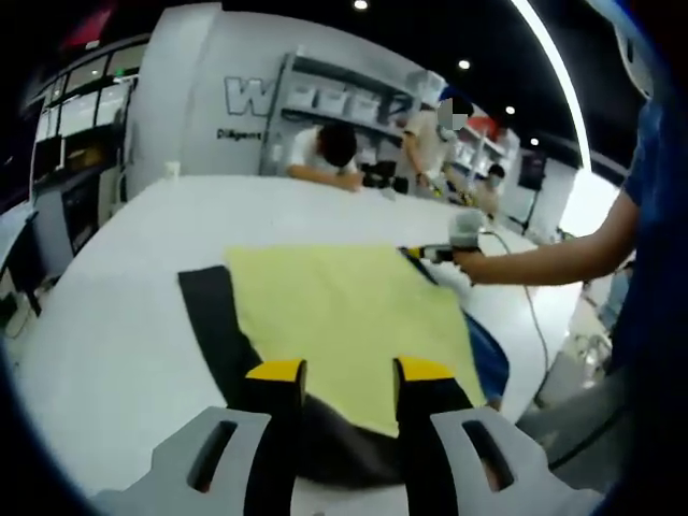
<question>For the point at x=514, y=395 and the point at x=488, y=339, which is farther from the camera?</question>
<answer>the point at x=488, y=339</answer>
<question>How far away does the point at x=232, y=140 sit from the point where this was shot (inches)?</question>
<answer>approx. 87.0 inches</answer>
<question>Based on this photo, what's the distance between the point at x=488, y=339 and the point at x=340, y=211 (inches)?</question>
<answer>approx. 23.7 inches</answer>
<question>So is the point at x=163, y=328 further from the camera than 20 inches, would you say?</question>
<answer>no</answer>
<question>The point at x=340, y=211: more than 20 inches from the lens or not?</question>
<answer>yes</answer>
